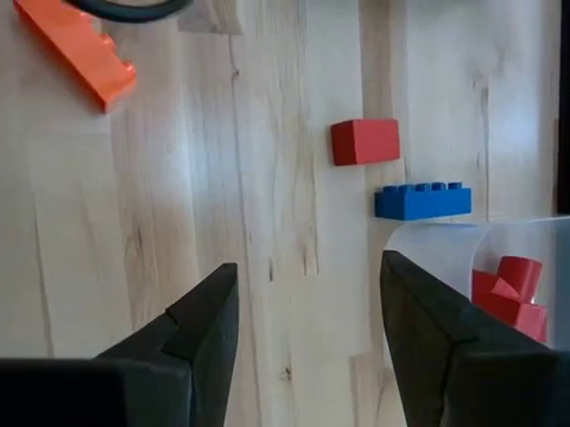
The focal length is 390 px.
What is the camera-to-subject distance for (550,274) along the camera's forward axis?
381 mm

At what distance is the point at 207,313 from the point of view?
2.83 inches

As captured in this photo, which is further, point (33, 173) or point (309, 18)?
point (309, 18)

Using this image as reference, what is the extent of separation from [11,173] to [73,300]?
0.077 m

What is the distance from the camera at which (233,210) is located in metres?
0.250

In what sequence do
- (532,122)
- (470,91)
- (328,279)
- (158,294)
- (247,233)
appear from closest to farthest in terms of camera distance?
(158,294) < (247,233) < (328,279) < (470,91) < (532,122)

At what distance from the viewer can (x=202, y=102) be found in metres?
0.236

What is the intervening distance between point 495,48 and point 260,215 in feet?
0.847

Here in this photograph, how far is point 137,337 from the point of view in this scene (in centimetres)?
6.2

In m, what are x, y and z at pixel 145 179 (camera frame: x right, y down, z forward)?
(-0.083, -0.020, 0.224)

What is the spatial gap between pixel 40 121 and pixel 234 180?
11.5cm

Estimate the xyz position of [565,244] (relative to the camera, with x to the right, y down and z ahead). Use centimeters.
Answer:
(25.2, 2.8, 36.4)

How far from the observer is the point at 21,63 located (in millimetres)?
192

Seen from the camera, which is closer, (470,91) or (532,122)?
(470,91)

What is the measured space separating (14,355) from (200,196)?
0.137 m

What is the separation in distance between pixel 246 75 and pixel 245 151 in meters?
0.049

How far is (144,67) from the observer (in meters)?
0.220

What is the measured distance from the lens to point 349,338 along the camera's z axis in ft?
0.981

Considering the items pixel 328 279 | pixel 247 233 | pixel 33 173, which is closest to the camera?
pixel 33 173

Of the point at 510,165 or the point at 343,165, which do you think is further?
the point at 510,165

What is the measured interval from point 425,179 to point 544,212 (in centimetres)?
15.5

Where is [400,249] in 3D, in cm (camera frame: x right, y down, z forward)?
(8.6, 2.7, 29.8)

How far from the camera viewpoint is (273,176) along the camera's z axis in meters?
0.261
